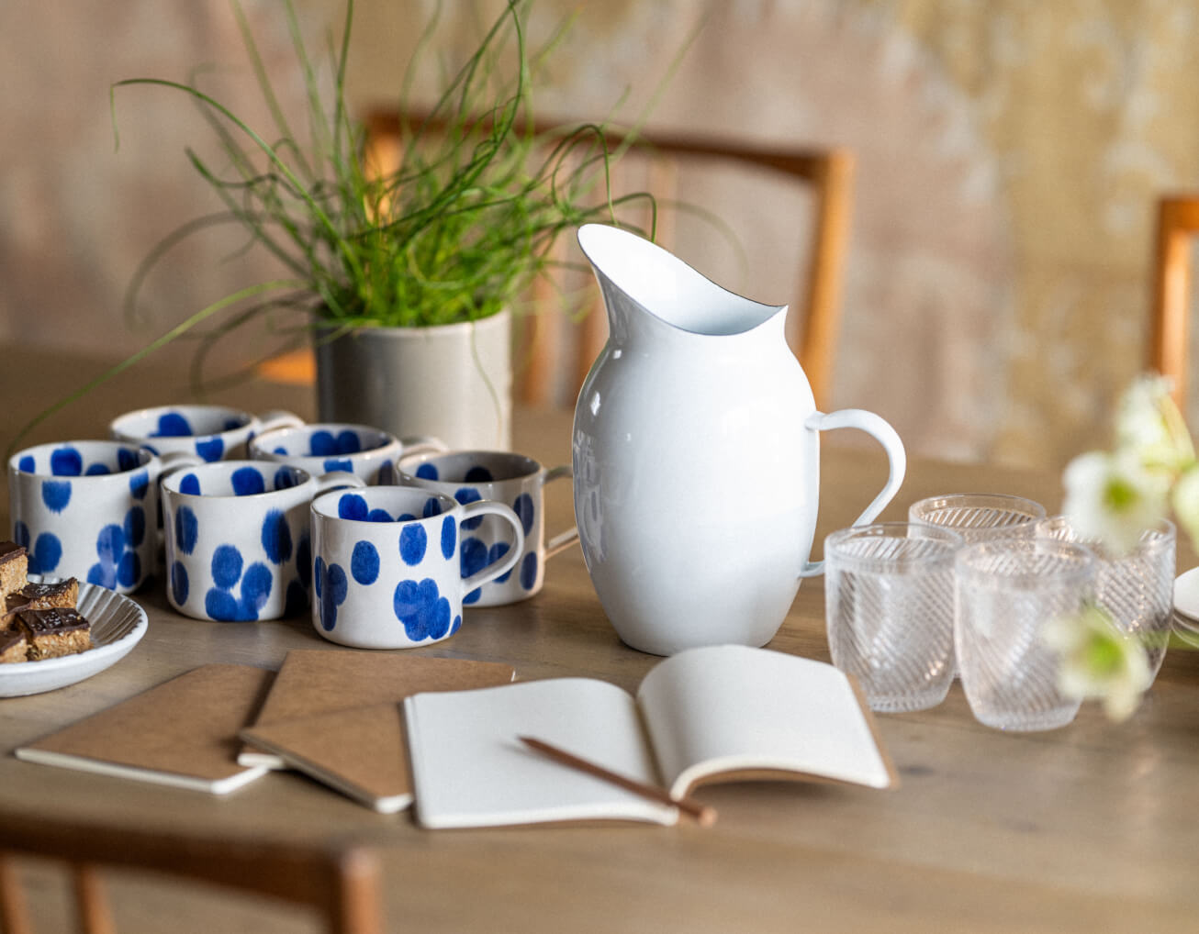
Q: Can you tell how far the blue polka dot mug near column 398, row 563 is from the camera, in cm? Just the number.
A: 104.1
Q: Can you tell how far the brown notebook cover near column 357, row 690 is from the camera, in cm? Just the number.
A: 100.1
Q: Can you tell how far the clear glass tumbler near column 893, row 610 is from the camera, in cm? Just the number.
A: 98.1
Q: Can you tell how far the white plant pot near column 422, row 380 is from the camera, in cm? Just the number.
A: 127.3
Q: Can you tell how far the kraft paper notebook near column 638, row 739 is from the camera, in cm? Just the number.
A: 94.8
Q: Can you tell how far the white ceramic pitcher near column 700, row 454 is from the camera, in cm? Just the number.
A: 101.0
